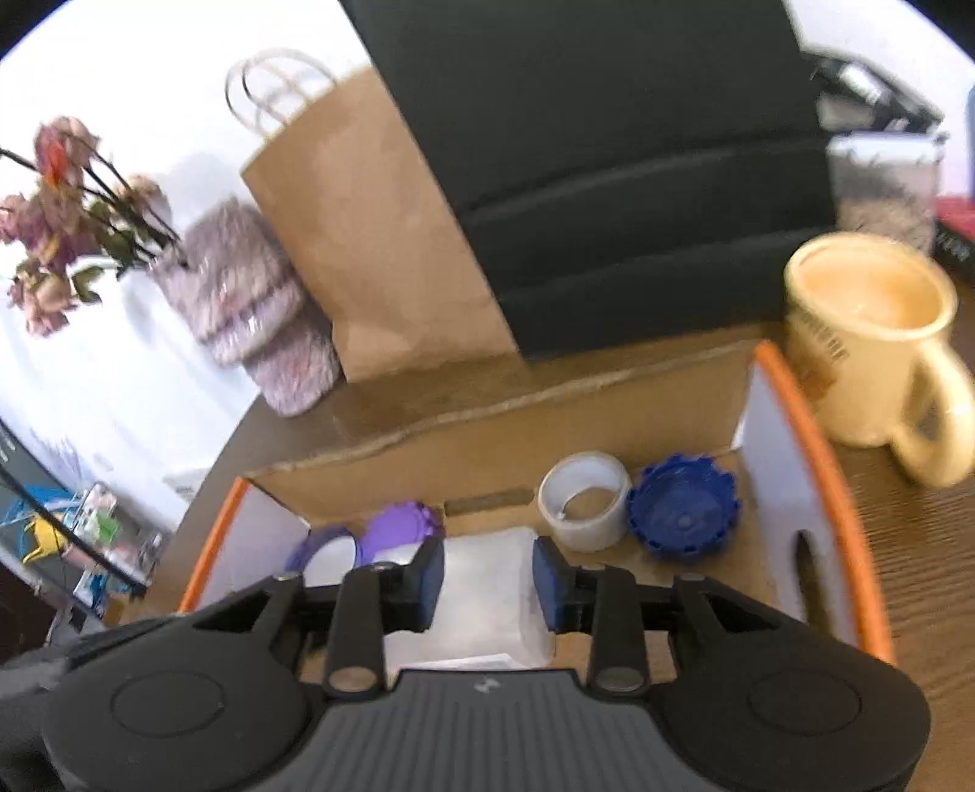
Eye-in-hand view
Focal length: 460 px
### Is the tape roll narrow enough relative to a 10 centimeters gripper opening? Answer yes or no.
Yes

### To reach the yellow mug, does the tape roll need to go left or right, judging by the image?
right

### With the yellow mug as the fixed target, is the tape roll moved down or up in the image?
up

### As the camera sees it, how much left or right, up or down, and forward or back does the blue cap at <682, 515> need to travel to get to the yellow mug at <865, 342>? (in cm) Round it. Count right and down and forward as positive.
(+7, -8, -5)

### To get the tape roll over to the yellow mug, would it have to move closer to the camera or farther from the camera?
closer

